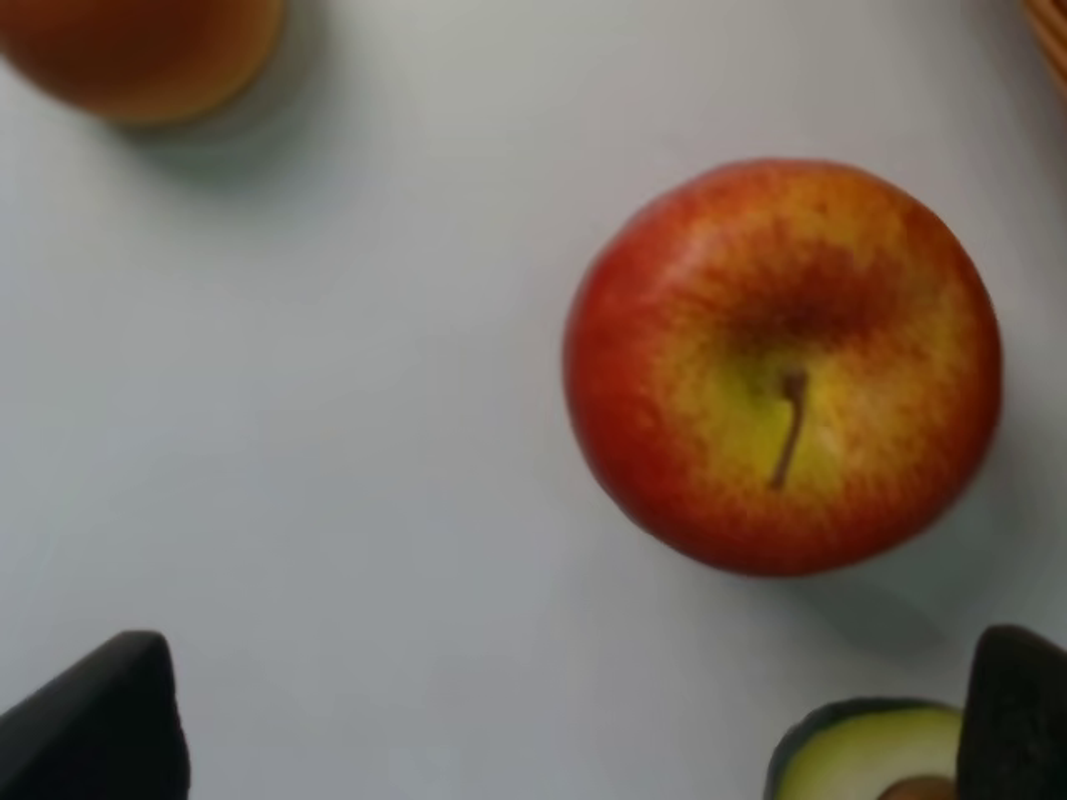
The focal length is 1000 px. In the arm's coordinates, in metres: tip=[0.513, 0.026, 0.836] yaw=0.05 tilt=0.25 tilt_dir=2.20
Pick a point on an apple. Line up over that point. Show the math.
Apple: pixel (784, 369)
Spot straight below the gripper: (605, 510)
Offset right in the image ~ 0.029 m
Offset up in the image ~ 0.028 m
Image right, in the arm's axes = (cos(yaw), sin(yaw)) = (cos(0.05), sin(0.05)) = (0.999, 0.050)
Image up, in the arm's axes = (-sin(yaw), cos(yaw)) = (-0.050, 0.999)
Move = offset right * image right + offset up * image up = 0.029 * (0.999, 0.050) + 0.028 * (-0.050, 0.999) = (0.028, 0.029) m
Target = tip + move = (0.513, 0.026) + (0.028, 0.029) = (0.541, 0.055) m
Length of the move = sqrt(0.028**2 + 0.029**2) = 0.040 m
Lined up already (within 0.02 m)? 0.040 >= 0.02, so no
